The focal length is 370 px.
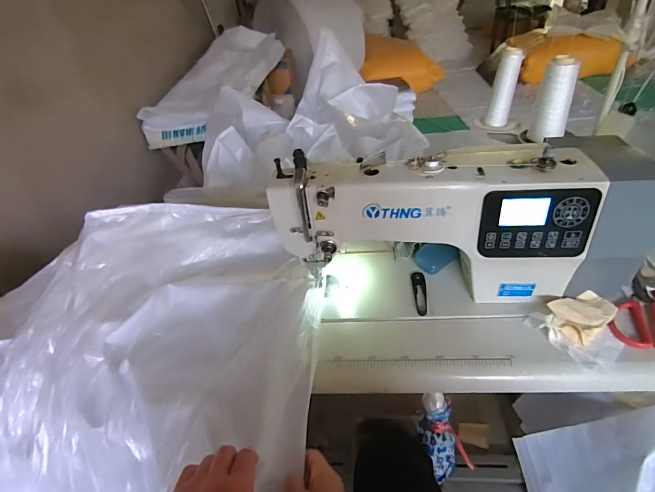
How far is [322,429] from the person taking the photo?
1101mm

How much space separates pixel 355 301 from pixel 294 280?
120 millimetres

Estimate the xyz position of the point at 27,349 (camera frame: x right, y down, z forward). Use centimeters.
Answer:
(-47.9, 16.9, 61.7)

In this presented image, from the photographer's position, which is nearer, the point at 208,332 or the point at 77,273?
the point at 208,332

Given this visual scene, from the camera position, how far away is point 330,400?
1.138 meters

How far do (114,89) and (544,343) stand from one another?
232.9 centimetres

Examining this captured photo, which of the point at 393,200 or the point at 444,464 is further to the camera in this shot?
the point at 444,464

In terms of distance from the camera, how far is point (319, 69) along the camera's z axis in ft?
7.593

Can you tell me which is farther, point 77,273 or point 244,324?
point 77,273

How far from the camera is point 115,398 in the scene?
55.1cm

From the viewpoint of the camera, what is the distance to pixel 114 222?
0.725 meters

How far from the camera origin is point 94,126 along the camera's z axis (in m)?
1.948

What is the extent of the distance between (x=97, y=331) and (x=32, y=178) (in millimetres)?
1441

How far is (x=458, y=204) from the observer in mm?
503

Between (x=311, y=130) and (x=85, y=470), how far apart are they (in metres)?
1.484

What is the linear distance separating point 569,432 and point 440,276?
430mm

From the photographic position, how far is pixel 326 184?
523 millimetres

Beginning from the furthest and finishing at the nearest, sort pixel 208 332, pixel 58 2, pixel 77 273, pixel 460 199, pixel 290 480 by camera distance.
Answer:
pixel 58 2 > pixel 77 273 > pixel 208 332 > pixel 460 199 > pixel 290 480

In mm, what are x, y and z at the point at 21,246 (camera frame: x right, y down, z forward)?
(-1236, 6, 1588)

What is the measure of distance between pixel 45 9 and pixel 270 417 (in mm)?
2122

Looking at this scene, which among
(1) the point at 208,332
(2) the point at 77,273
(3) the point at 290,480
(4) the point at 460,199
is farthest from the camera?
(2) the point at 77,273

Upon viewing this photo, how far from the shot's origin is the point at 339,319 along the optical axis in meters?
0.623

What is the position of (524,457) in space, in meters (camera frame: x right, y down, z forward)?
(0.417, 0.445, 0.724)
